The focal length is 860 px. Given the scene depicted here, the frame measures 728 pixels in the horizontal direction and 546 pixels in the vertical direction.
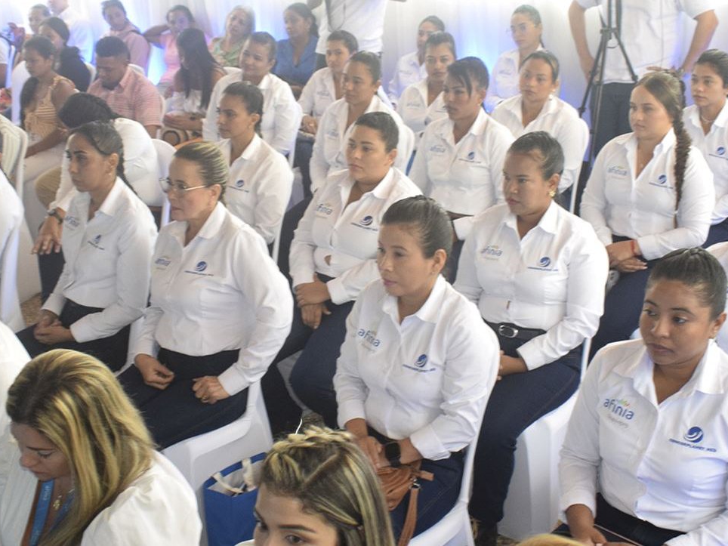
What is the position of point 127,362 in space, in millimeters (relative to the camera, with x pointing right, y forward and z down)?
(-805, 2936, 306)

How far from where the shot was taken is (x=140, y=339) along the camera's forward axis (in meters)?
2.73

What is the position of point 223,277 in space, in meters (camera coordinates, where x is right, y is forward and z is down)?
(-0.42, 2.57, 0.01)

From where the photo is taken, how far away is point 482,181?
3.70m

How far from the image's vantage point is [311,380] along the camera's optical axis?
275 centimetres

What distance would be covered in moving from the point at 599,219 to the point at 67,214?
2.01 metres

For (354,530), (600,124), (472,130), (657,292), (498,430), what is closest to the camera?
(354,530)

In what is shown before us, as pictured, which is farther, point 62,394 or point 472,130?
point 472,130

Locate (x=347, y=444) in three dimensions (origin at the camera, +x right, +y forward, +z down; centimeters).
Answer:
(-3, 134, 27)

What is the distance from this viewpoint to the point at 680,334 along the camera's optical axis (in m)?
1.78

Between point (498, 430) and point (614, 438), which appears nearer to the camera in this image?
point (614, 438)

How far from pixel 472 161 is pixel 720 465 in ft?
7.01

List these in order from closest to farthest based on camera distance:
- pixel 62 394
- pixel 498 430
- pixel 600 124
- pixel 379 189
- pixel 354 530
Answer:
pixel 354 530
pixel 62 394
pixel 498 430
pixel 379 189
pixel 600 124

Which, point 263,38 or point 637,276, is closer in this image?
point 637,276

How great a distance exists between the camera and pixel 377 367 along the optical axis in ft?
7.30

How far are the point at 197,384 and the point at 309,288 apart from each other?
2.33ft

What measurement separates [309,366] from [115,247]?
0.77 metres

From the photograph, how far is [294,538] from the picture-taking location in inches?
50.0

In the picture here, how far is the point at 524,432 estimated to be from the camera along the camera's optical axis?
2377 mm

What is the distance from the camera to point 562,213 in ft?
8.83

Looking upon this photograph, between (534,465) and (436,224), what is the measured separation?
73 centimetres

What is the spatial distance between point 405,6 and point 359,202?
168 inches

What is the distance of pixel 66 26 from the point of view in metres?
7.24
